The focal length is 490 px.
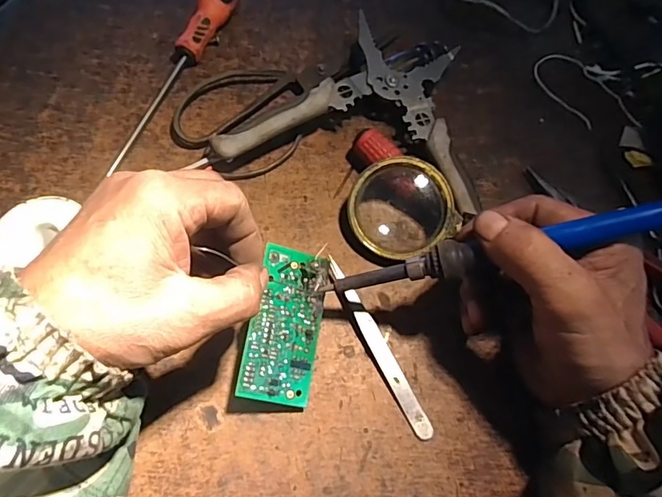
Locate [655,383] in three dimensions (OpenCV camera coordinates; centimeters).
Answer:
(14.9, 6.2, 23.2)

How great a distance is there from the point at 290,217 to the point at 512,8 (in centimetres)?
29.9

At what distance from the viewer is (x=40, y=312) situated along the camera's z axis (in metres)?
0.184

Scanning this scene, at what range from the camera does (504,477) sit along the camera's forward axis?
28.1 cm

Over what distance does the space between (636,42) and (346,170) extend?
309mm

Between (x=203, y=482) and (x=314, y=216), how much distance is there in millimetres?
179

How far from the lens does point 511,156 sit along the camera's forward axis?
1.258 feet

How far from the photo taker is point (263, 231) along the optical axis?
335 millimetres

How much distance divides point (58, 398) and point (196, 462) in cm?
10.4

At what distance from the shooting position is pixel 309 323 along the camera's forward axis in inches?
11.51

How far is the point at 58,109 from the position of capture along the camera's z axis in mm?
363

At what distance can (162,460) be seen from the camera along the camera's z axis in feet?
0.876

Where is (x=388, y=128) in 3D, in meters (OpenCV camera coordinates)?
(0.044, -0.093, 0.383)

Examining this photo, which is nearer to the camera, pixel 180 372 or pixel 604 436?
pixel 604 436

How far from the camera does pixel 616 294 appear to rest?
238 millimetres

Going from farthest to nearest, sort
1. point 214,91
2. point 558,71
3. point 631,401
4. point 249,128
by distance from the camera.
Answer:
1. point 558,71
2. point 214,91
3. point 249,128
4. point 631,401

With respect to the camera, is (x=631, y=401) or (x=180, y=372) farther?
(x=180, y=372)

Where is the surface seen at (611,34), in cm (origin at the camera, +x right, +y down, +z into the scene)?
(25.0, -19.1, 45.2)

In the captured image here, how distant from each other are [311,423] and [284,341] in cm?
4.9

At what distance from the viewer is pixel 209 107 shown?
0.377m

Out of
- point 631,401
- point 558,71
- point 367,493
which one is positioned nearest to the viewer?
point 631,401

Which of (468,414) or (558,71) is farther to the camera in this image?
(558,71)

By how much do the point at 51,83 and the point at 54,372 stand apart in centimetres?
27.9
